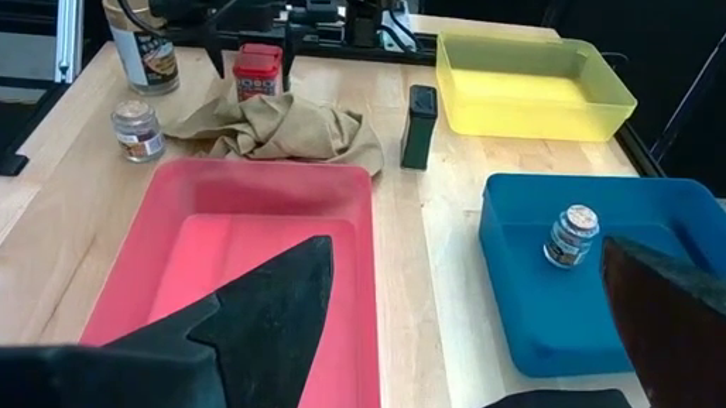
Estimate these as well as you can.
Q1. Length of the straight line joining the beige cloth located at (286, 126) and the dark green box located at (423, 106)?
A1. 14.6cm

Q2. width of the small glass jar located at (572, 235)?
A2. 4.1cm

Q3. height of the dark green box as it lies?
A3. 8.3cm

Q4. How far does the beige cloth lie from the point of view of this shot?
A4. 44.1cm

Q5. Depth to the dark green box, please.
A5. 49.6cm

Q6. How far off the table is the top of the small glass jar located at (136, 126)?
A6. 5.7cm

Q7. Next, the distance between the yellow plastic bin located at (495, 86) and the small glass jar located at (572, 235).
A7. 34.3cm

